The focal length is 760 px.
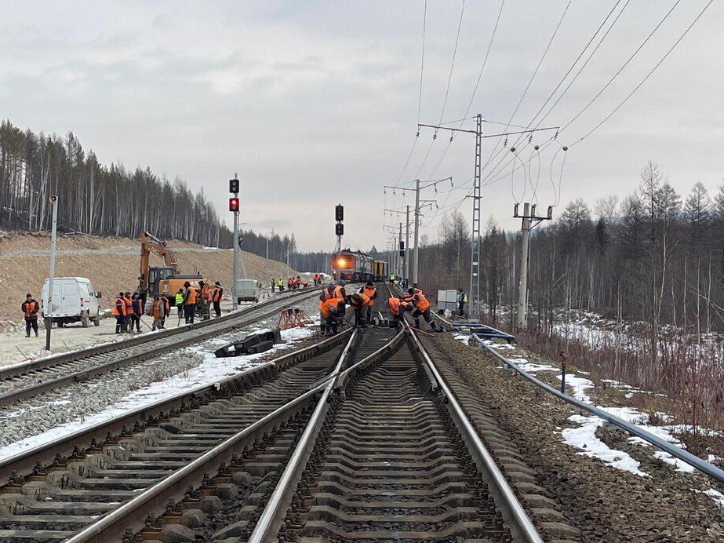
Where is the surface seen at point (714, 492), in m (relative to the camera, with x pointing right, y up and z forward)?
(3.54, -2.22, 7.68)

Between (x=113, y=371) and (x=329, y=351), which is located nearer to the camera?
(x=113, y=371)

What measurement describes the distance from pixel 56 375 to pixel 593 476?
12200 mm

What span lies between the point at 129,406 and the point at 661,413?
8.82 meters

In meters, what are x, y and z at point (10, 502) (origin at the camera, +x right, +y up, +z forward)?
(-3.04, -2.00, 6.45)

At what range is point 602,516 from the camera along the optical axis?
6.59 m

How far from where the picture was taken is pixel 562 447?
982 centimetres

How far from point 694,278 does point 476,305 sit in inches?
1190

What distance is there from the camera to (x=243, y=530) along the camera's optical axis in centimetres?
554

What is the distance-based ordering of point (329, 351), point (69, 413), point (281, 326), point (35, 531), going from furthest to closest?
point (281, 326) → point (329, 351) → point (69, 413) → point (35, 531)

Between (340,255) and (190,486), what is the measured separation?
60534 millimetres

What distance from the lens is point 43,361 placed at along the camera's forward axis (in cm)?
1728

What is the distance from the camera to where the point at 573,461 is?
8.98 m

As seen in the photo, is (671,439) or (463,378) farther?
(463,378)

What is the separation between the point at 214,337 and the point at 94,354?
6566 mm

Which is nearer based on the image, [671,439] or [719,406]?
[671,439]

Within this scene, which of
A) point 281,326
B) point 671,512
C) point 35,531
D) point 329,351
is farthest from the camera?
point 281,326

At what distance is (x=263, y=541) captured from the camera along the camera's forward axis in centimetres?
491

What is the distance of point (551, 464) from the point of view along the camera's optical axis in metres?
8.72

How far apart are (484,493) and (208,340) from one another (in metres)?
20.3

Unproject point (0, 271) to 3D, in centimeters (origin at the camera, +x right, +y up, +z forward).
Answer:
(-2792, -4, 5786)

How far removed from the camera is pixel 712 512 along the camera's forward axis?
6943 millimetres

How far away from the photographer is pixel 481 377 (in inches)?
662
